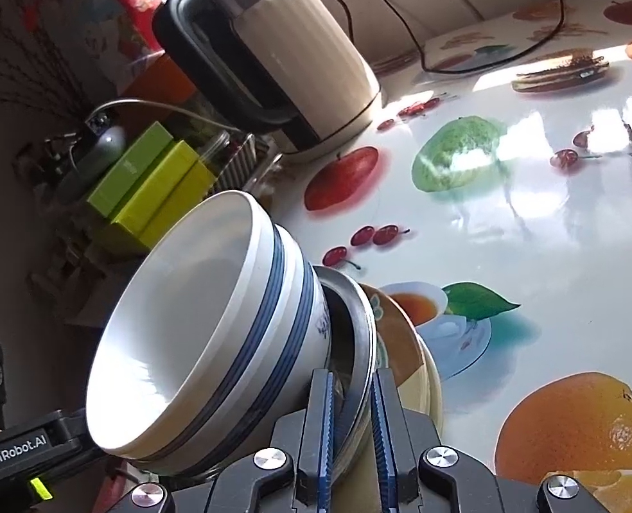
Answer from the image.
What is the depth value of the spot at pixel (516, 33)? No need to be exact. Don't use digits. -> three hundred fifty-six millimetres
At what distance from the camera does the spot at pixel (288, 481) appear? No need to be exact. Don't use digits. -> seventy-four millimetres
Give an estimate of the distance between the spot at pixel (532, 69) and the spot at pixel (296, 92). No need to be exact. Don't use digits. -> two hundred thirty millimetres
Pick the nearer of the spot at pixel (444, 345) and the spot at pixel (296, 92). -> the spot at pixel (444, 345)
